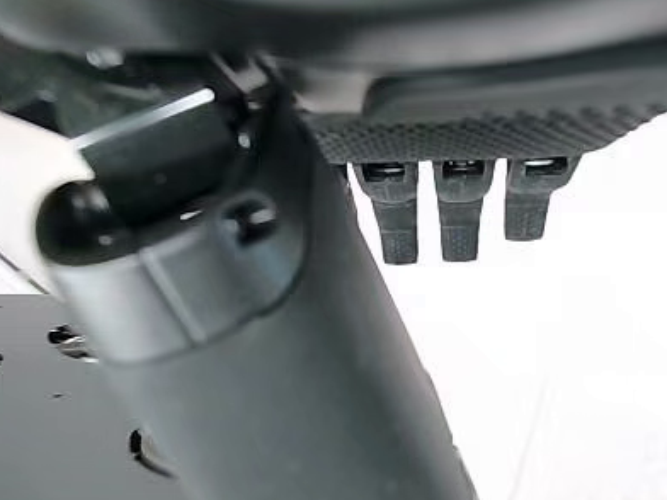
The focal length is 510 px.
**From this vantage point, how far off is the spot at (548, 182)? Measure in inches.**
About 4.4 inches.

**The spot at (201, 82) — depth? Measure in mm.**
About 55 millimeters.

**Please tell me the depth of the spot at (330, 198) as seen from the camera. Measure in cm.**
About 6.3 centimeters.

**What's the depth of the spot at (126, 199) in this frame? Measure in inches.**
About 2.3 inches.

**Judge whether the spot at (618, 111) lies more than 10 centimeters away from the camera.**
No.

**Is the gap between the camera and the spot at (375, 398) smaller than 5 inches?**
Yes.

